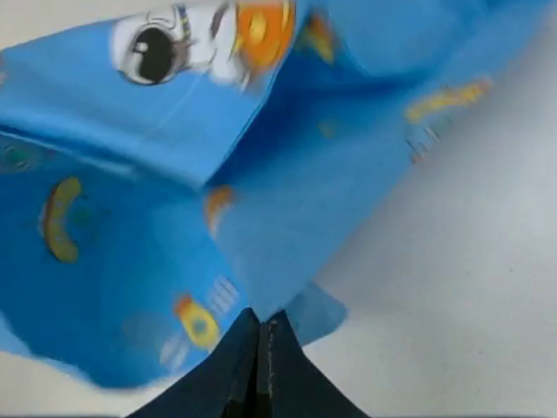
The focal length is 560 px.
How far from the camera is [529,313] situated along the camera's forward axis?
277mm

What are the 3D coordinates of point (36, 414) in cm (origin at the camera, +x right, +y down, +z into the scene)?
(-24.3, 20.6, 54.9)

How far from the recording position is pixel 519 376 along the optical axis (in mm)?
280

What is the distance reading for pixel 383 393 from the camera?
327 millimetres

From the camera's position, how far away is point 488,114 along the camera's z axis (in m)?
0.290

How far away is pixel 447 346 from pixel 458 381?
0.020m

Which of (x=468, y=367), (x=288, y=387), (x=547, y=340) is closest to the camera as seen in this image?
(x=288, y=387)

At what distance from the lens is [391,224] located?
1.055 ft

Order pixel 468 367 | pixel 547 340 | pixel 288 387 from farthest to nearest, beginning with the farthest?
1. pixel 468 367
2. pixel 547 340
3. pixel 288 387

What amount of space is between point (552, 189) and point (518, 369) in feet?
0.305

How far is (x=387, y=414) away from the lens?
0.325 meters

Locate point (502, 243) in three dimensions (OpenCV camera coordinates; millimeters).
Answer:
(115, 18, 285)

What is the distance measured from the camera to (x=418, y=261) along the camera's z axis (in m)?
0.312

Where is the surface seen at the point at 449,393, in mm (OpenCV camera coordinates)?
(95, 102, 303)

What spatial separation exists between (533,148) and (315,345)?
0.173 m

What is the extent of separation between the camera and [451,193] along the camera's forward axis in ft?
0.987

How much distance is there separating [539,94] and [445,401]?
0.169m

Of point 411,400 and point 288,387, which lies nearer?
point 288,387

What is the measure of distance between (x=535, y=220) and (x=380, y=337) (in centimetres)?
11.0

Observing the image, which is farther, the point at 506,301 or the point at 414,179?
the point at 414,179

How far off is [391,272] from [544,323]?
0.281ft

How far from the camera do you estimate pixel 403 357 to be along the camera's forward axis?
0.319 m
